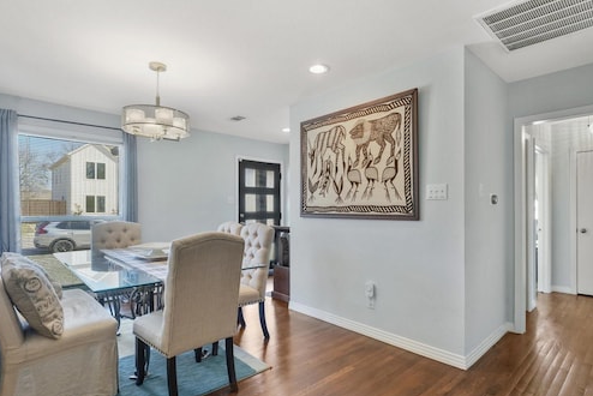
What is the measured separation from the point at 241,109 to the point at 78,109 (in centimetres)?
196

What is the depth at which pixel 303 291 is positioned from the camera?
12.3 ft

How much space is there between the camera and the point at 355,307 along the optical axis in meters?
3.16

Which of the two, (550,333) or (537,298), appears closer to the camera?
(550,333)

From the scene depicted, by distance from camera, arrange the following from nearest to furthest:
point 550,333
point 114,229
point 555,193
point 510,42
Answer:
point 510,42, point 550,333, point 114,229, point 555,193

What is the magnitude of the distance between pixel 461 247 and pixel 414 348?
92cm

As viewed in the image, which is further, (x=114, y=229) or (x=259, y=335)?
(x=114, y=229)

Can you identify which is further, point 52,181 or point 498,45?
point 52,181

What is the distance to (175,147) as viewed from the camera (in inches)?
202

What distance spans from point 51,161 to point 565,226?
655 centimetres

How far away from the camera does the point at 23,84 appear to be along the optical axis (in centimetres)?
353

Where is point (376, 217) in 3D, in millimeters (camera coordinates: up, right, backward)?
(-177, 710, -2955)

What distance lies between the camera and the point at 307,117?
376 cm

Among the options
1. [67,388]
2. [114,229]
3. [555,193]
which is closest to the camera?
[67,388]

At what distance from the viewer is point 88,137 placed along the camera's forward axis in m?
4.38

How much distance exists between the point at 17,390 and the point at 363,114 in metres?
2.95

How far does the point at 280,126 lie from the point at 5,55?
314 centimetres

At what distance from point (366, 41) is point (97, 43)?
76.6 inches

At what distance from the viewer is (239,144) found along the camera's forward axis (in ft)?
19.5

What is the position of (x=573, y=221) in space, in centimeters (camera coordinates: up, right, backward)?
(-31, 364, -426)

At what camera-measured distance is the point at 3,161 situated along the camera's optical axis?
12.3 ft

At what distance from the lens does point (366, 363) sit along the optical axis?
251 centimetres

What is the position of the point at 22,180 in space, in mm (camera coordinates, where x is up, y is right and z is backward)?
(189, -3075, -4057)
